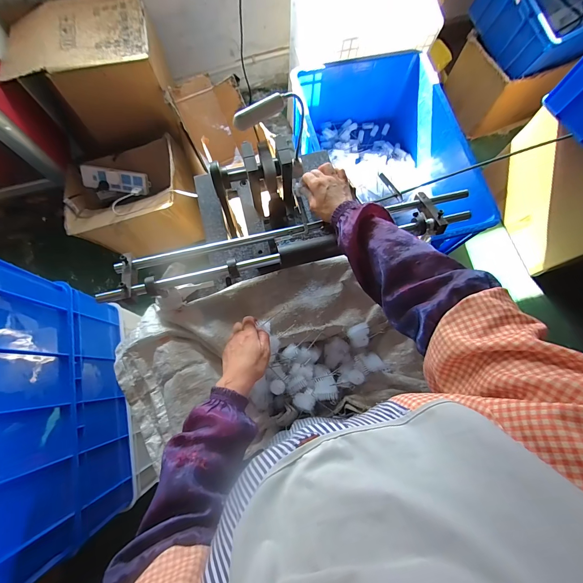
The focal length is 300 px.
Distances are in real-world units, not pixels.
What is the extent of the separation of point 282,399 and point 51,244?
4.584 feet

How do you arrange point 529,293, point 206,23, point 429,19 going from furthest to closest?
point 529,293, point 206,23, point 429,19

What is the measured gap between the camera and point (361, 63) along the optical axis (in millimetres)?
919

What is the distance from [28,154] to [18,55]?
286mm

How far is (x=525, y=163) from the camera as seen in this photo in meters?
1.127

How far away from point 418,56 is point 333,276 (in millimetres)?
752

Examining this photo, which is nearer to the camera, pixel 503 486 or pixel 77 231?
pixel 503 486

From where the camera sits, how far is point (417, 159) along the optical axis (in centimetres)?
100.4

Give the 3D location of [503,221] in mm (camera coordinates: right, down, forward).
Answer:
(952, -312, 1347)

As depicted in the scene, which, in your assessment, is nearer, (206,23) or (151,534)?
(151,534)

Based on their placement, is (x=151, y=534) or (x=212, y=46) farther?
(x=212, y=46)

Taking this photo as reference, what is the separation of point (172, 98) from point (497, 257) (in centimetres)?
157.4

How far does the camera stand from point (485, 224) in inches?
29.87

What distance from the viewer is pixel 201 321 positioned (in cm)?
59.9

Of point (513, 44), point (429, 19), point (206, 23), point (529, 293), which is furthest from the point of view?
point (529, 293)

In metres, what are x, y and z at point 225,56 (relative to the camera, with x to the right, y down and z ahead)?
(-0.290, -1.035, 1.323)

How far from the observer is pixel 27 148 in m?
1.034

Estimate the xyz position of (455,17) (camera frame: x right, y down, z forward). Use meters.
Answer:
(0.688, -1.153, 1.264)

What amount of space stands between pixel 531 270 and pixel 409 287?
130.0cm

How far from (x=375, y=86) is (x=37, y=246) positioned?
154.6 cm

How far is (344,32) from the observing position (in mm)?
960

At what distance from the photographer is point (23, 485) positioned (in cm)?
55.3

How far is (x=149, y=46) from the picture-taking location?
941 millimetres
